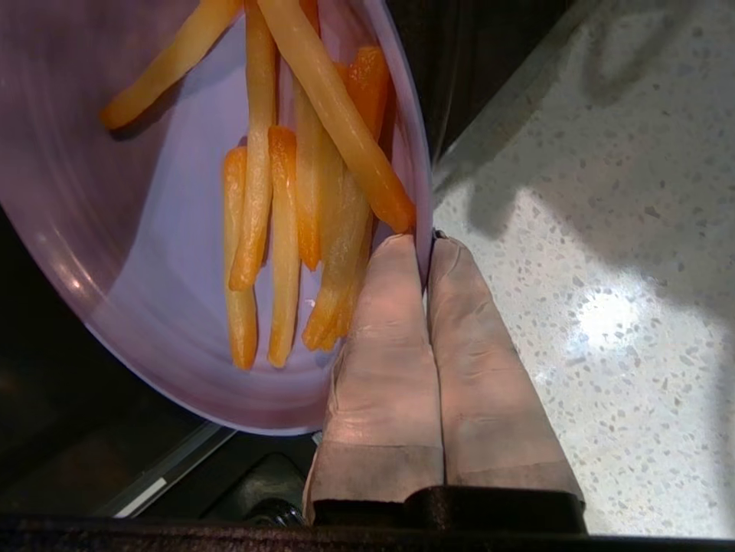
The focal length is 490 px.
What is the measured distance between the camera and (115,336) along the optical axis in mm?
204

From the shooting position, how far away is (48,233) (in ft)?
0.658

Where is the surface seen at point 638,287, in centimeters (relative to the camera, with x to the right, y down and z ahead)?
(10.0, 0.4, 17.9)

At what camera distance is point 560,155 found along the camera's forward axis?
6.90 inches

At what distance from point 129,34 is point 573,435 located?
242 mm

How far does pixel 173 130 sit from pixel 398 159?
0.349ft

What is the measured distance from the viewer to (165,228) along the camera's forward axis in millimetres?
205

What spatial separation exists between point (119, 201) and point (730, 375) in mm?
243

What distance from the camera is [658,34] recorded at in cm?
14.6

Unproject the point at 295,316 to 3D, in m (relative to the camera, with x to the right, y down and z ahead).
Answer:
(-0.026, 0.014, 0.177)

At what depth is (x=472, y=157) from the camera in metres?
0.194

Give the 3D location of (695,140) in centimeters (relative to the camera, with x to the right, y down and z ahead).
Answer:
(10.2, -4.2, 15.1)

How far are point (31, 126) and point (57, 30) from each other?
0.037m

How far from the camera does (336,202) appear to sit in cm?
14.2

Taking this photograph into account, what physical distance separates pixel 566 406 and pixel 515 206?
0.093 metres

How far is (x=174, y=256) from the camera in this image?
20.7 cm

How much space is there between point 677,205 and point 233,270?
6.01 inches

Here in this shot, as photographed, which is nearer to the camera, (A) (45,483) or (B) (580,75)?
(B) (580,75)

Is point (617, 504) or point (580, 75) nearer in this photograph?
point (580, 75)

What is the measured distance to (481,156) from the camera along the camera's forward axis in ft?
0.630

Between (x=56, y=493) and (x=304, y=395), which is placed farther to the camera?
(x=56, y=493)
